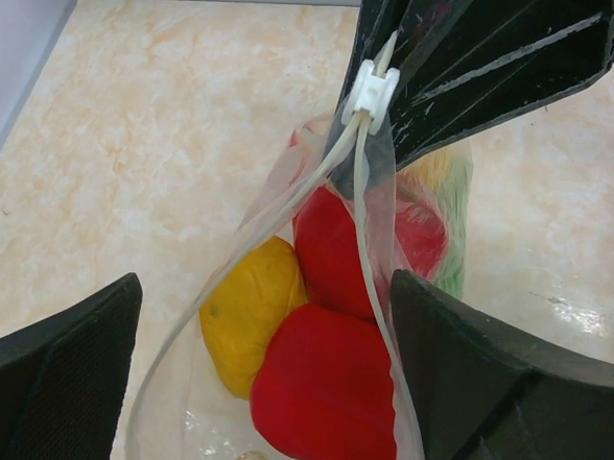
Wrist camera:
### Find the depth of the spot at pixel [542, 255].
Approximately 15.1 in.

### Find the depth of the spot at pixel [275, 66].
Approximately 19.5 in.

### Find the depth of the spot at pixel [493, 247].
Approximately 15.5 in.

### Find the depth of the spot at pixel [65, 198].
Approximately 19.1 in.

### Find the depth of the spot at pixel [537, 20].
Approximately 4.6 in.

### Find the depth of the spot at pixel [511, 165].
Approximately 16.3 in.

